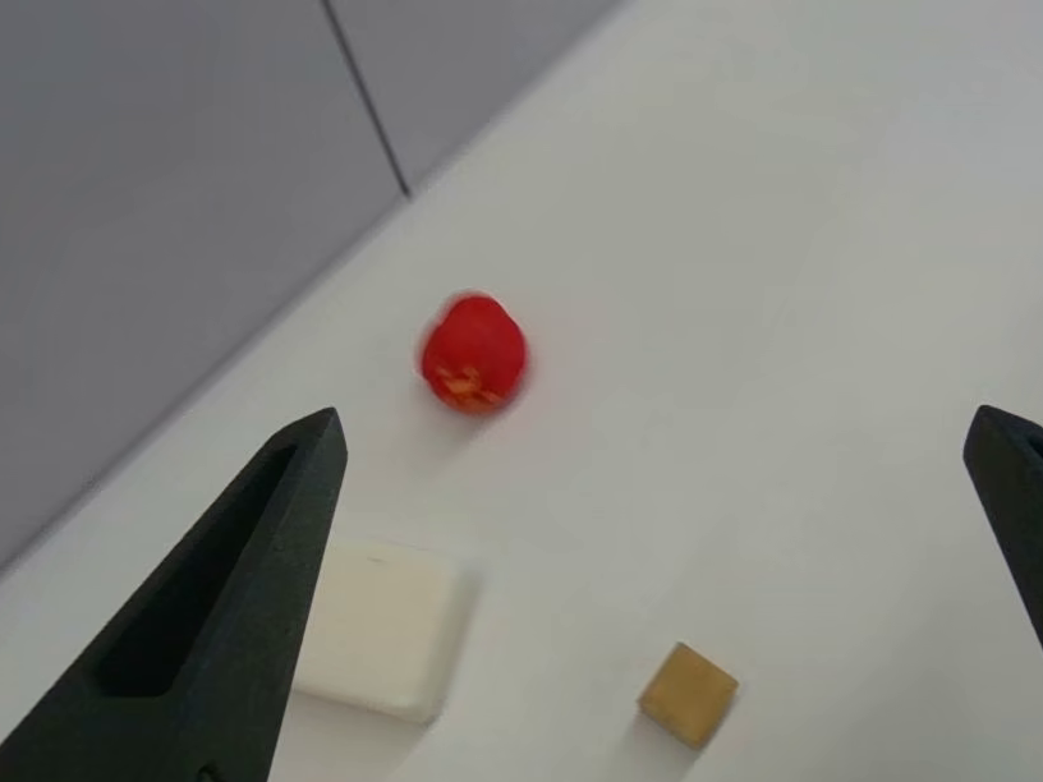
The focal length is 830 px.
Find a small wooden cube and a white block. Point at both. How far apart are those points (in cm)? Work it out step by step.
Small wooden cube: pixel (685, 700), depth ≈ 30.5 cm
White block: pixel (395, 596), depth ≈ 32.2 cm
Gap in the image plane ≈ 11.7 cm
Depth gap = 32.2 - 30.5 = 1.7 cm
Straight-line distance = sqrt(gap in the image plane^2 + depth gap^2) = sqrt(11.7^2 + 1.7^2) = 11.8 cm
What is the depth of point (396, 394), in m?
0.390
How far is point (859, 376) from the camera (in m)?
0.363
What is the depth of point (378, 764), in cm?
32.1
